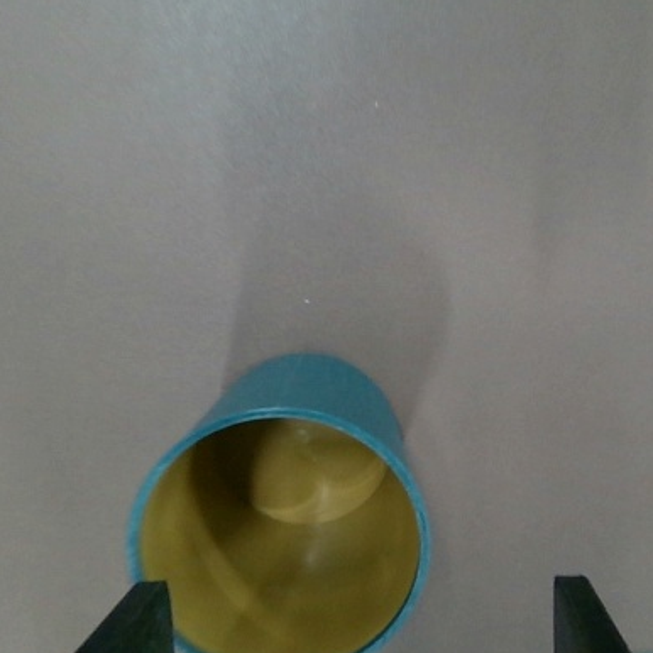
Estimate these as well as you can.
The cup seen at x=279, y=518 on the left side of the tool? yes
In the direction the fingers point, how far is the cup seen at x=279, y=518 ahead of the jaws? Close to 10.1 centimetres.
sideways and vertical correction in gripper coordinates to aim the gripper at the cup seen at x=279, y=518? Shift 4.0 centimetres to the left and 2.0 centimetres down.
